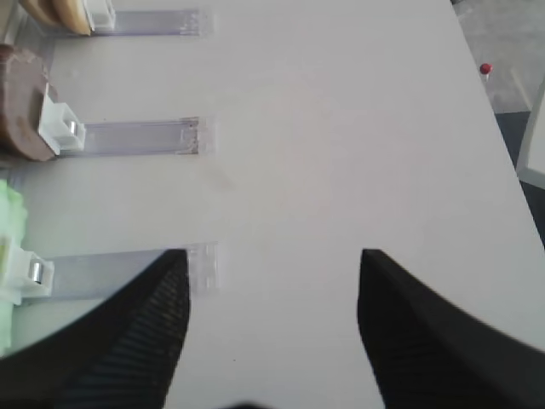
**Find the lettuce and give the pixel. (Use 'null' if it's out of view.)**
(10, 214)

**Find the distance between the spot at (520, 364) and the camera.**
6.4 cm

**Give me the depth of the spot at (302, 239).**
34.5 cm

